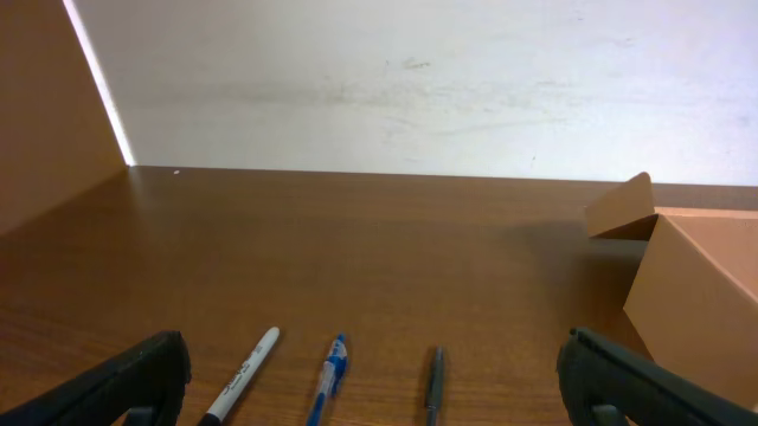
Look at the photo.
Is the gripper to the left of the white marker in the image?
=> no
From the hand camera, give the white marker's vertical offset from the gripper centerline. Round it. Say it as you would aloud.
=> down by sixteen centimetres
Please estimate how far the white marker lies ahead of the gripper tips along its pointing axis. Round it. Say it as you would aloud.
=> twelve centimetres
